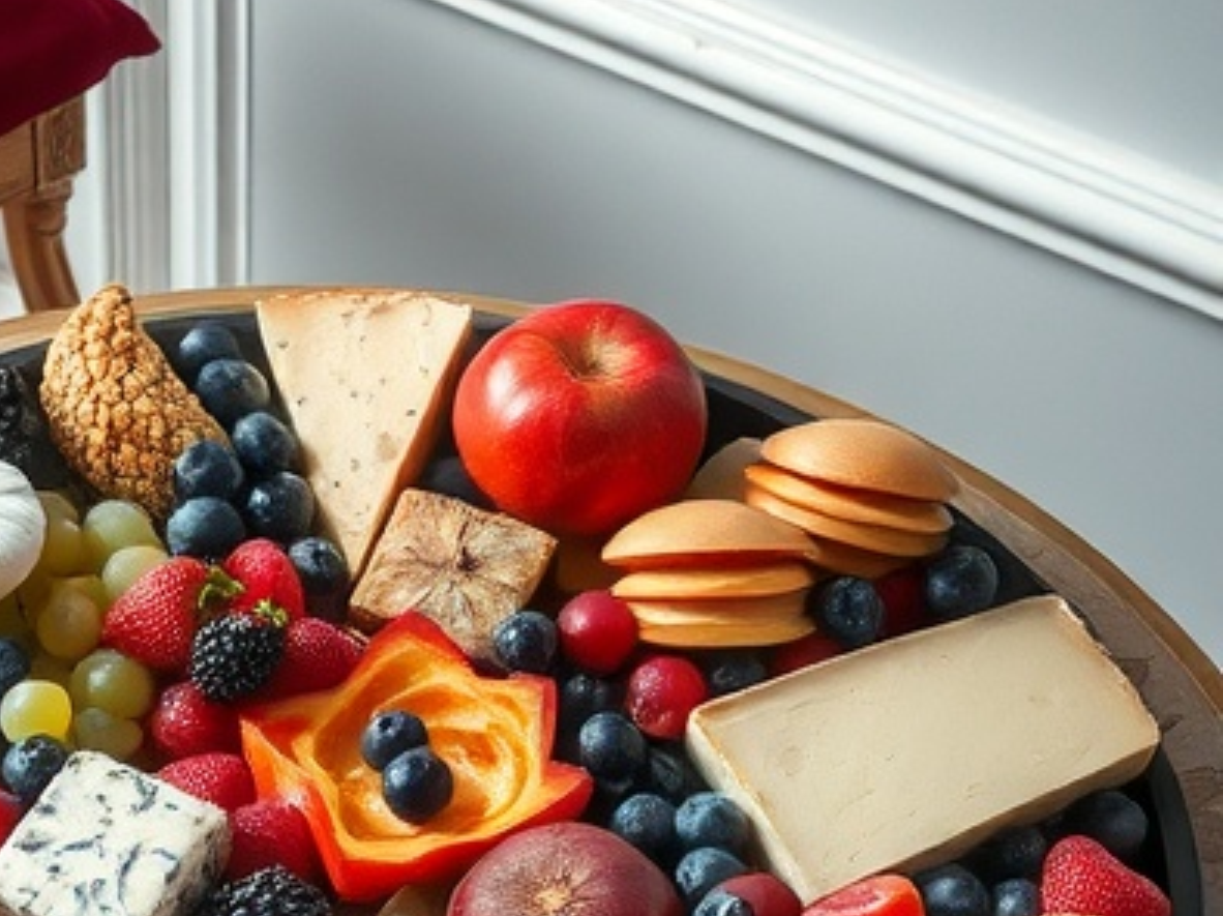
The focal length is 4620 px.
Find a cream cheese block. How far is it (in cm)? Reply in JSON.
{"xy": [926, 743], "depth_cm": 123.3}
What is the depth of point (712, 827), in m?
1.211
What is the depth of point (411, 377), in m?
1.350
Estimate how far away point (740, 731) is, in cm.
123.5
